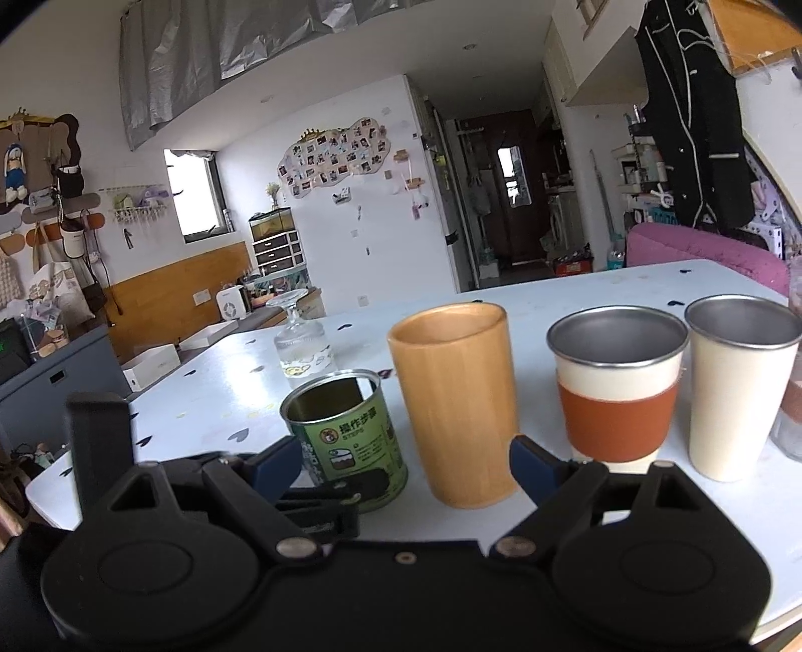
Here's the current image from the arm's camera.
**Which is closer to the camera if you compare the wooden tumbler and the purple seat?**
wooden tumbler

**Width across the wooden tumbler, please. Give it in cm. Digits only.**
6.0

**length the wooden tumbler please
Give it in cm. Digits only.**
12.9

